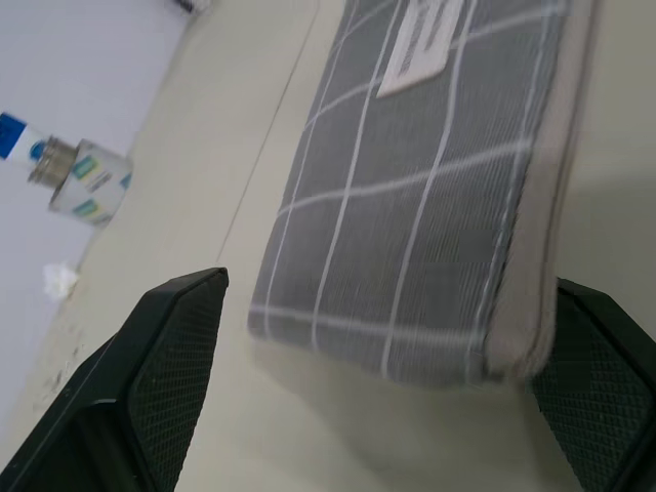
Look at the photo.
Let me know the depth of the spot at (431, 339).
79 millimeters.

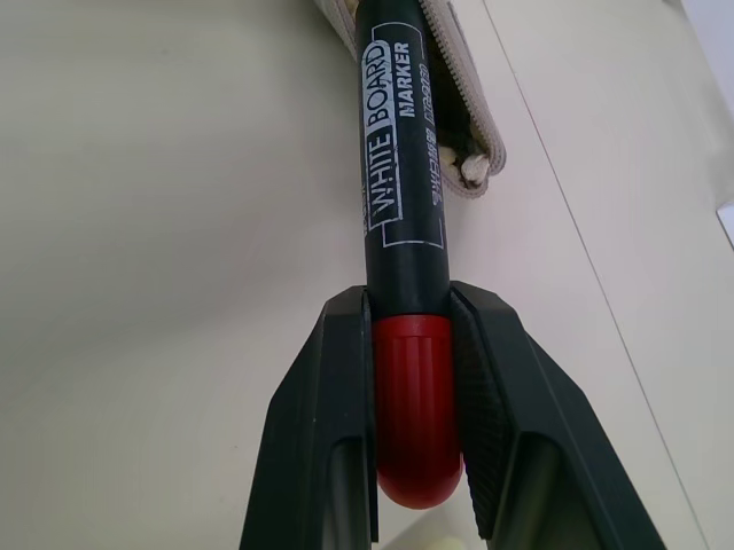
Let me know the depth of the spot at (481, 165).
154 millimeters.

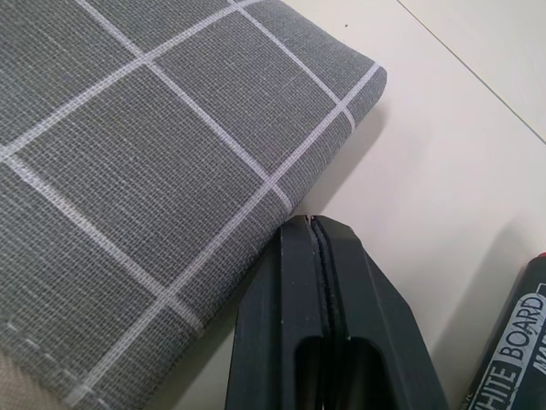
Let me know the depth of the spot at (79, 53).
78 millimeters.

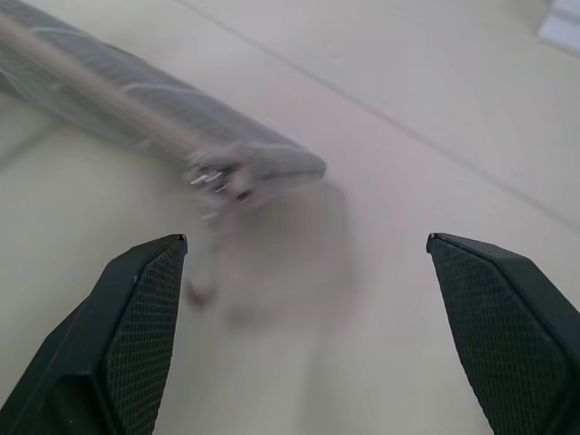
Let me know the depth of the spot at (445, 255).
96 millimeters.

